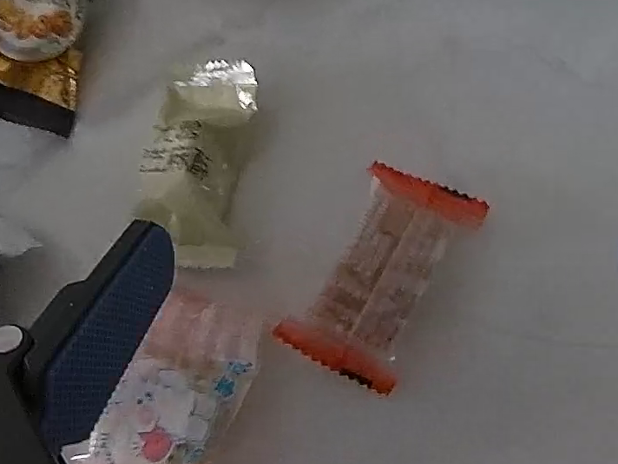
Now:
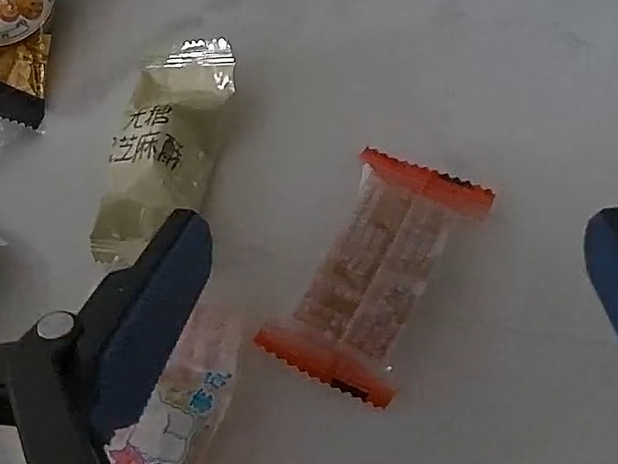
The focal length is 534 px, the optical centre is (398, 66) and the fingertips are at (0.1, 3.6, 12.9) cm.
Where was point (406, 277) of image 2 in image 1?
[409, 278]
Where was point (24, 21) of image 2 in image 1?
[56, 38]
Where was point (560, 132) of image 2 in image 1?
[553, 151]
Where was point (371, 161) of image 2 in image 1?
[378, 174]
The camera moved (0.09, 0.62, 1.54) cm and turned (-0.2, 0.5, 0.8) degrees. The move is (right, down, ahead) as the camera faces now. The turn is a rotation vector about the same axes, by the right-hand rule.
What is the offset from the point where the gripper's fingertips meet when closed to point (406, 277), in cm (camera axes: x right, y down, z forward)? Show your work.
Match in image 1: (409, 278)
Lens distortion: small
Without the rotation = (409, 278) rotated by (0.2, -0.5, -0.8) degrees = (407, 276)
Disparity in x = 407 - 406 = 1 px, too small to triangulate
Depth ~ 11.8 cm
Right of the camera ~ 0.2 cm
Down from the camera ~ 4.9 cm
Offset = (right, down, depth) - fingertips = (0.2, 4.9, 11.8) - (0.1, 3.6, 12.9) = (0.1, 1.3, -1.1) cm
Would the fingertips close on that exact spot? yes
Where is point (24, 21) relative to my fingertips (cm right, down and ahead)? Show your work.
Match in image 1: (56, 38)
Lens distortion: too large to triangulate
Depth ~ 14.5 cm
Right of the camera ~ -12.4 cm
Down from the camera ~ -1.5 cm
Offset = (right, down, depth) - fingertips = (-12.4, -1.5, 14.5) - (0.1, 3.6, 12.9) = (-12.5, -5.1, 1.6) cm
Would the fingertips close on that exact spot? no
